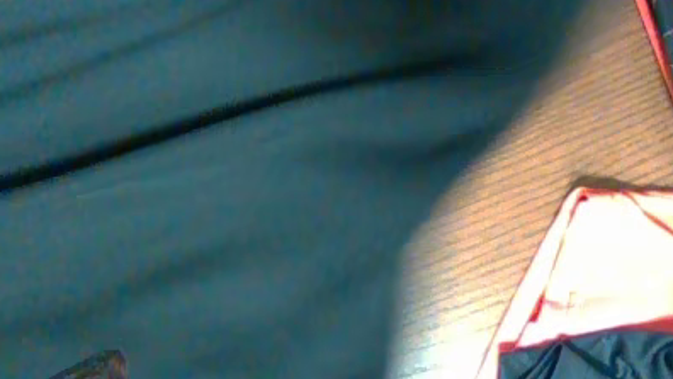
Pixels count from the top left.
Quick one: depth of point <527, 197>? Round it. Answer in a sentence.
The camera is separated from point <527, 197> by 0.28 metres.

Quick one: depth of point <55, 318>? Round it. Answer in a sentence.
The camera is separated from point <55, 318> by 0.31 metres.

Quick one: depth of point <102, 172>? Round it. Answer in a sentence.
The camera is separated from point <102, 172> by 0.31 metres.

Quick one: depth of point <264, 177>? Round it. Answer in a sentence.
The camera is separated from point <264, 177> by 0.30 metres.

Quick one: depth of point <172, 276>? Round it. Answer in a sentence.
The camera is separated from point <172, 276> by 0.31 metres.

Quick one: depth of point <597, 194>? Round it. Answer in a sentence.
The camera is separated from point <597, 194> by 0.27 metres.

